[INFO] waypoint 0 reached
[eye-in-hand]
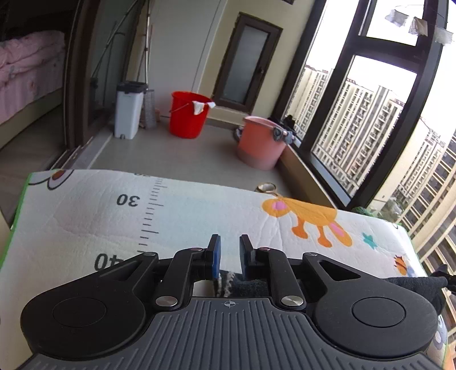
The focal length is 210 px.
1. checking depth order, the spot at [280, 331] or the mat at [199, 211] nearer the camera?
the spot at [280, 331]
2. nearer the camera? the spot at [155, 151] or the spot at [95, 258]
the spot at [95, 258]
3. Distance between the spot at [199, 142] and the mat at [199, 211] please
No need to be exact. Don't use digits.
one thousand four hundred fifty-one millimetres
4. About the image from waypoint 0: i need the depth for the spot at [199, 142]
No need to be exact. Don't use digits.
one thousand six hundred seventy-six millimetres
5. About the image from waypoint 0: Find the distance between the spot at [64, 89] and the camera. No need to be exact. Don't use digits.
seven hundred eighty-four millimetres
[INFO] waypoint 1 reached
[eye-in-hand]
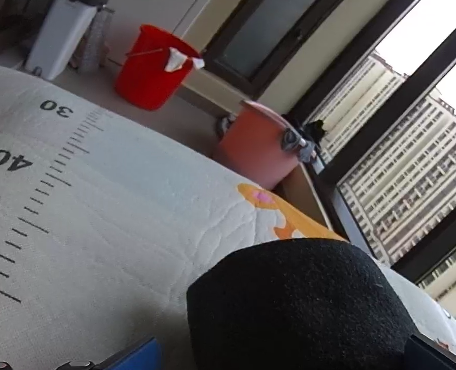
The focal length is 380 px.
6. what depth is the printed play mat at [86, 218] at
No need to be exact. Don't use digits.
two hundred thirty-five millimetres
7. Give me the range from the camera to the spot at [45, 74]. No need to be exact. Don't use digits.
one thousand four hundred thirty-two millimetres
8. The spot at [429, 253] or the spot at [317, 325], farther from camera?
the spot at [429, 253]
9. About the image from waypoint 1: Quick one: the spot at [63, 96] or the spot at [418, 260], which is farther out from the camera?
the spot at [418, 260]
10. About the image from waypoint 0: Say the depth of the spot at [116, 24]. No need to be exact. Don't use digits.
one thousand one hundred seventy-three millimetres
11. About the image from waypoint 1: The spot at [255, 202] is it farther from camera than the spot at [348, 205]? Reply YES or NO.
NO
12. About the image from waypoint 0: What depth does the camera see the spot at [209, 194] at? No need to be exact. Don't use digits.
three hundred thirty-one millimetres
